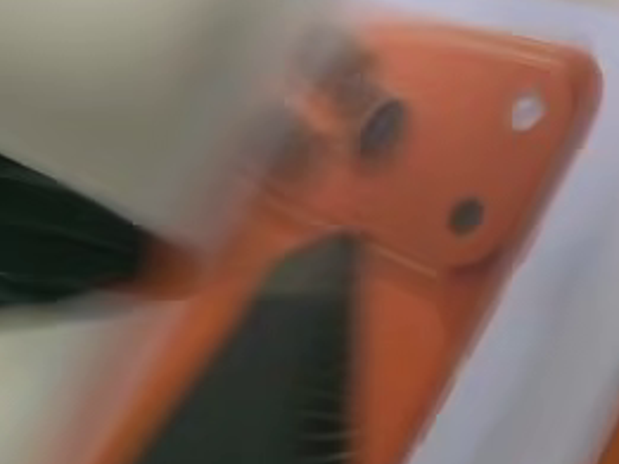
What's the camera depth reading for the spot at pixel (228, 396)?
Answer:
0.071 metres.
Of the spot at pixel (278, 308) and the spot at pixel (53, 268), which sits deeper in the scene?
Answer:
The spot at pixel (53, 268).
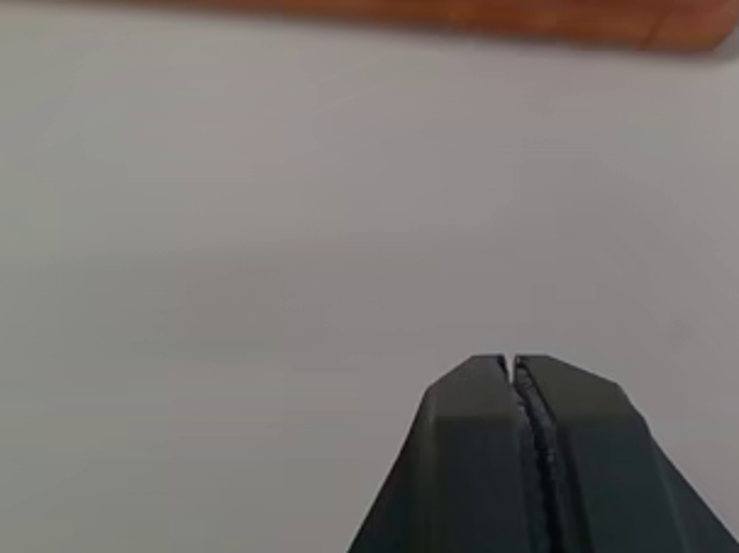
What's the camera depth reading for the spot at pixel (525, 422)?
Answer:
0.077 metres.
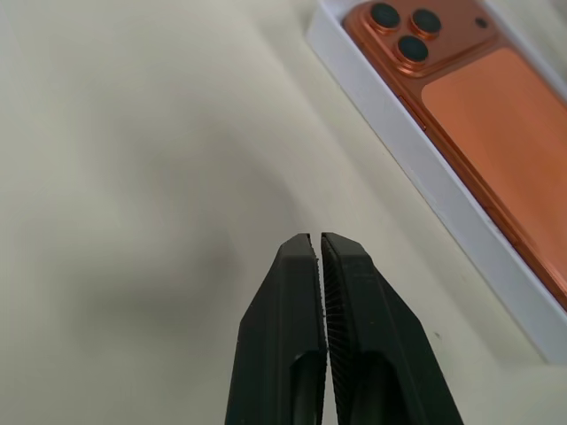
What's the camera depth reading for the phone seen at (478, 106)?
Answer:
0.142 metres.
